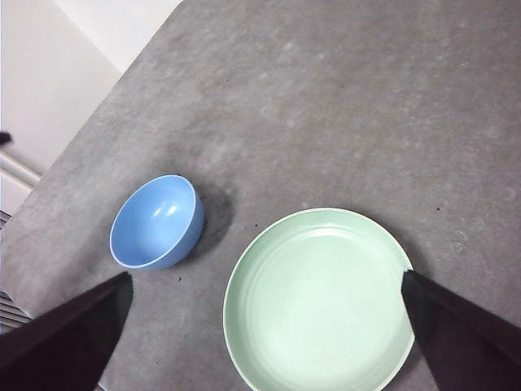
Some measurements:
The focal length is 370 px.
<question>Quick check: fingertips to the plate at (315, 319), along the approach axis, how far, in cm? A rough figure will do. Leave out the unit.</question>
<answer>20</answer>
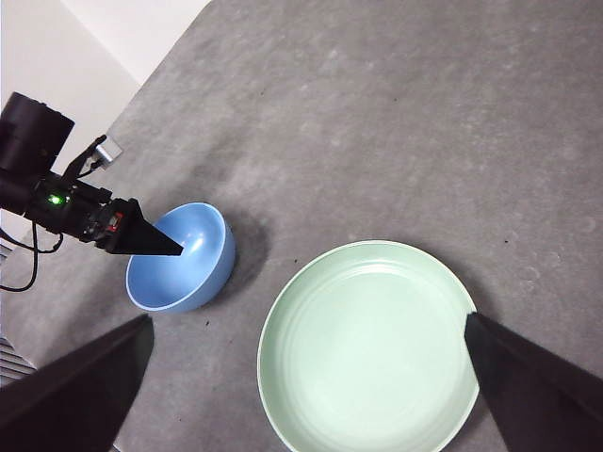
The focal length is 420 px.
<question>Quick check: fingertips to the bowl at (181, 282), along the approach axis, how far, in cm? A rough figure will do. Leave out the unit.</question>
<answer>35</answer>
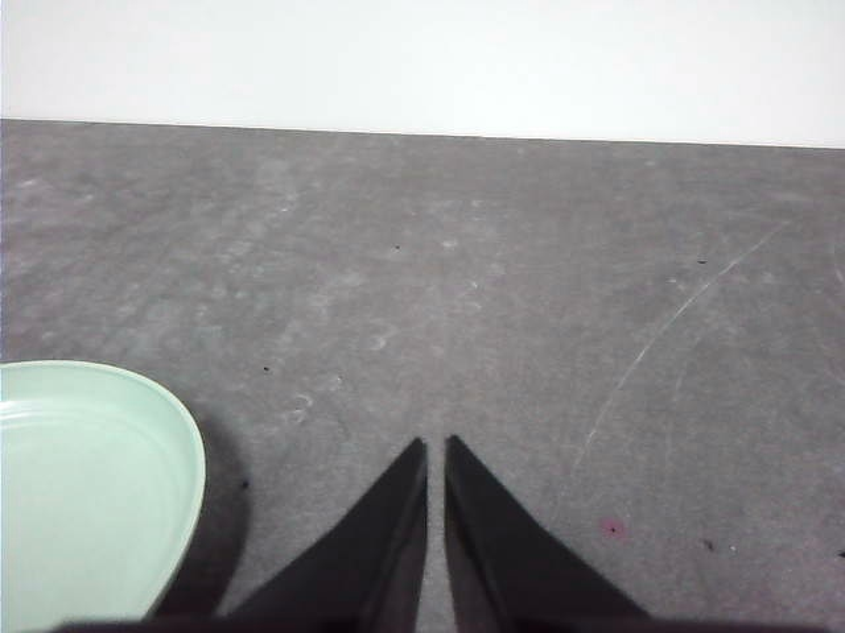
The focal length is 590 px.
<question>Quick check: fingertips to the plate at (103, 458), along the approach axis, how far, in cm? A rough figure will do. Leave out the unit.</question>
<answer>13</answer>
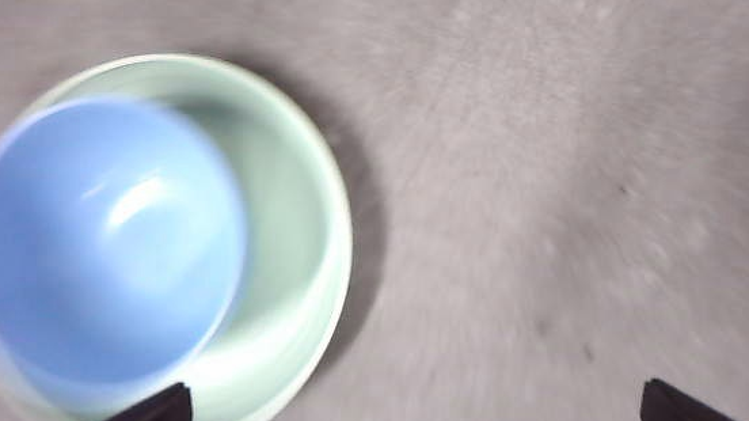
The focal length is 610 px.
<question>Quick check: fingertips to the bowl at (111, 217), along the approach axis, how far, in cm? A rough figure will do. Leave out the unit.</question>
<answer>20</answer>
